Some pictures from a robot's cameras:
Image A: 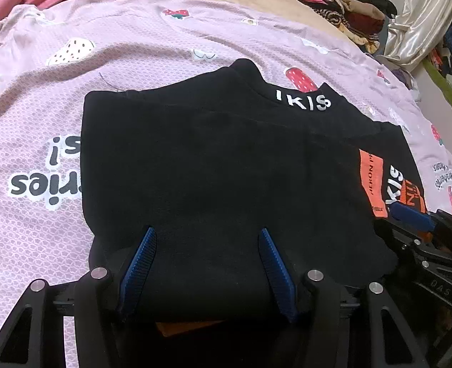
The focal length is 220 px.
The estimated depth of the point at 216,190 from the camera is 12.9 cm.
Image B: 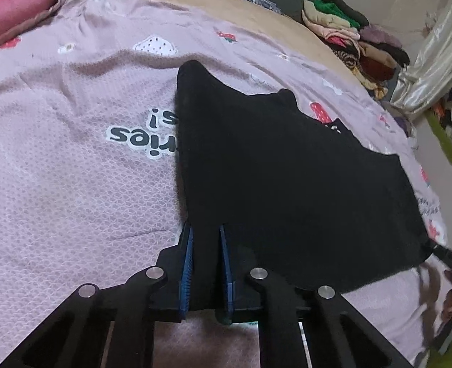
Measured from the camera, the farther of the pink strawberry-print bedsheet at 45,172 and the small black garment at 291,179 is the small black garment.
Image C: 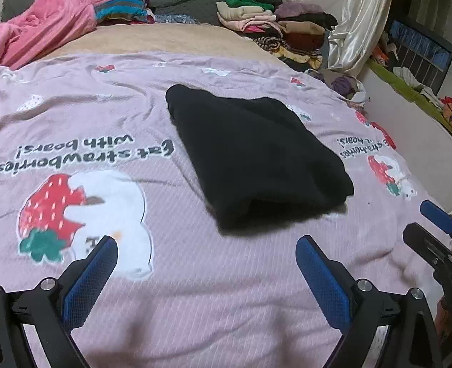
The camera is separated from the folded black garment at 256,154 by 21.5 cm.
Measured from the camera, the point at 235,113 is 28.3 cm away.
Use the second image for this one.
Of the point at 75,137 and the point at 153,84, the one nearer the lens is the point at 75,137.
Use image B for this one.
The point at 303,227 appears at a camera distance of 17.2 cm.
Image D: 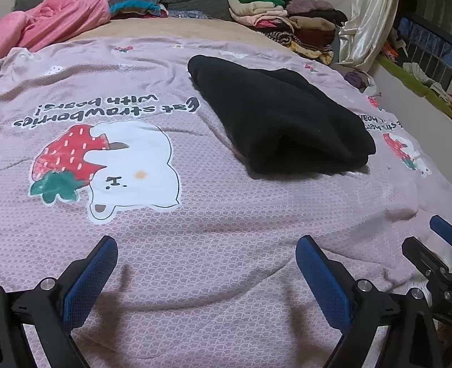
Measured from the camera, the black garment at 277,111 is 18.8 cm away.
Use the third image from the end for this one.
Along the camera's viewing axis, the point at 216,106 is 20.2 cm out.
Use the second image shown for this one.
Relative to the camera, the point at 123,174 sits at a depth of 15.3 cm.
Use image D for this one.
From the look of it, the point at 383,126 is 44.2 cm from the camera.
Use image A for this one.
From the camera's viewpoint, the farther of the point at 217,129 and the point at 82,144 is the point at 217,129.
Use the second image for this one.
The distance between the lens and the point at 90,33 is 24.6 cm.
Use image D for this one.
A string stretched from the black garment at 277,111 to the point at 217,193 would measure 9.1 cm.
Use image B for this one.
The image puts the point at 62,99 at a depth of 15.0 cm.
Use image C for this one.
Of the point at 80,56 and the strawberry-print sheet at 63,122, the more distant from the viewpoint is the point at 80,56.
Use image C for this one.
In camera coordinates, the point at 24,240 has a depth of 14.5 cm.
